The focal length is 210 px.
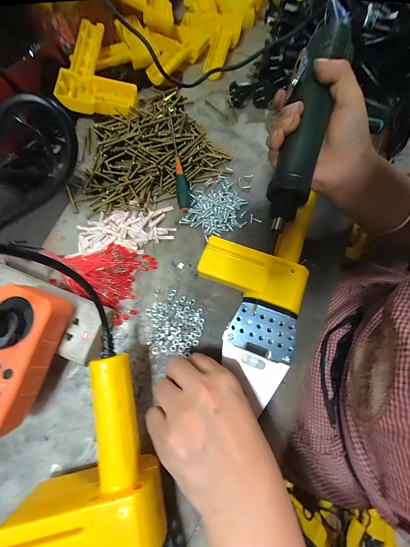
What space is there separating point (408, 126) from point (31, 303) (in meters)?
0.68

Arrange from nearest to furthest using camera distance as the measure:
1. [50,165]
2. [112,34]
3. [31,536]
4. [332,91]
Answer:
[31,536]
[332,91]
[50,165]
[112,34]

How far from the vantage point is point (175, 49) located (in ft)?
1.21

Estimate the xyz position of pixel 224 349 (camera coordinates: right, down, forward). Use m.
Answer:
(0.020, 0.081, 0.229)

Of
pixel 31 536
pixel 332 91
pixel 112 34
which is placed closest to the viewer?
pixel 31 536

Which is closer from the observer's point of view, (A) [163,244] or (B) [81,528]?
(B) [81,528]

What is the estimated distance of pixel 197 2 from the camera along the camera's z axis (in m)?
0.42

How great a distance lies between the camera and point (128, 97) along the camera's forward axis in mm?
347

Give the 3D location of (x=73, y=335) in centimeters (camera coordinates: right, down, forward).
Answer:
(-13.7, 6.4, 22.3)

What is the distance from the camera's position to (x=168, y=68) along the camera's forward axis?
0.38 m

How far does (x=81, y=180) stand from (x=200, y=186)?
0.18 meters

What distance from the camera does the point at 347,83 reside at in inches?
7.94

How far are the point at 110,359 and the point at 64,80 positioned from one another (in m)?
0.43

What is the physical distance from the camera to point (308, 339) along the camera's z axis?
24.4 centimetres

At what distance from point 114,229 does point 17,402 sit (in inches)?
8.03

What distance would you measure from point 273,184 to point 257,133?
18.8 centimetres

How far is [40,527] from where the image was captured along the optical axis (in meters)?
0.15

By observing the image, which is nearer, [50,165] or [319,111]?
[319,111]

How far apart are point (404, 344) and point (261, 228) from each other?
0.608 feet

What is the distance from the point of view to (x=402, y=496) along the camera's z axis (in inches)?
6.30

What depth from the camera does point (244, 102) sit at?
0.36m

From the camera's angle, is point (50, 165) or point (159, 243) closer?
point (159, 243)

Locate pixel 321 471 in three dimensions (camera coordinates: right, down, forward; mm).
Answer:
(168, 284, 309)
